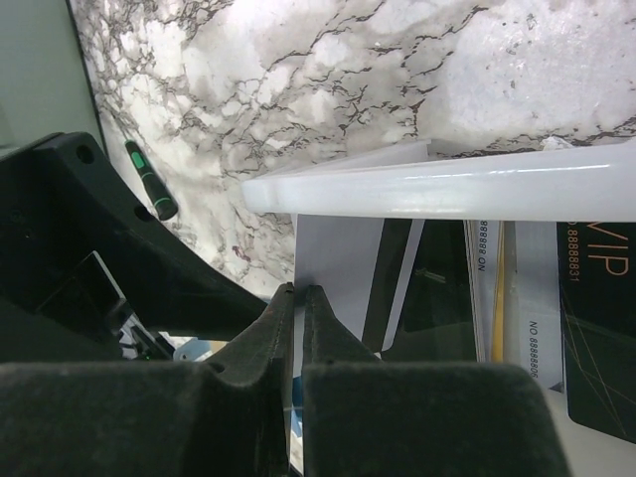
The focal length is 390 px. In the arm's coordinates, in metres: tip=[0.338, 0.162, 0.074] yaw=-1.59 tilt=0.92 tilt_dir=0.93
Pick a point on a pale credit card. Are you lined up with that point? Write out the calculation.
Pale credit card: at (343, 264)
Spot straight below the gripper: (400, 247)
Error right in the image ≈ 0.010 m, after correcting for the viewing angle (in raw pixels, the point is left of the landing spot)
Error up in the image ≈ 0.011 m, after correcting for the viewing angle (in raw pixels, the point is below the landing spot)
Image right, in the arm's axes = (cos(yaw), sin(yaw)) = (cos(-1.59), sin(-1.59)) = (-0.019, -1.000)
Image up, in the arm's axes = (-sin(yaw), cos(yaw)) = (1.000, -0.019)
Move = error right × image right + error up × image up = 0.010 × (-0.019, -1.000) + 0.011 × (1.000, -0.019) = (0.011, -0.010) m
Goal = tip + move = (0.338, 0.162) + (0.011, -0.010) = (0.349, 0.152) m
Distance to move = √(0.011² + (-0.010)²) = 0.015 m
Lined up (within 0.02 m)? 0.015 < 0.02, so yes
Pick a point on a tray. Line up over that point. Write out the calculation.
Tray: at (447, 184)
Spot straight below the gripper: (400, 247)
Error right in the image ≈ 0.066 m
Error up in the image ≈ 0.056 m
Image right, in the arm's axes = (cos(yaw), sin(yaw)) = (cos(-1.59), sin(-1.59)) = (-0.019, -1.000)
Image up, in the arm's axes = (-sin(yaw), cos(yaw)) = (1.000, -0.019)
Move = error right × image right + error up × image up = 0.066 × (-0.019, -1.000) + 0.056 × (1.000, -0.019) = (0.055, -0.067) m
Goal = tip + move = (0.338, 0.162) + (0.055, -0.067) = (0.393, 0.095) m
Distance to move = √(0.055² + (-0.067)²) = 0.087 m
Lined up already (within 0.02 m)? 0.087 ≥ 0.02, so no
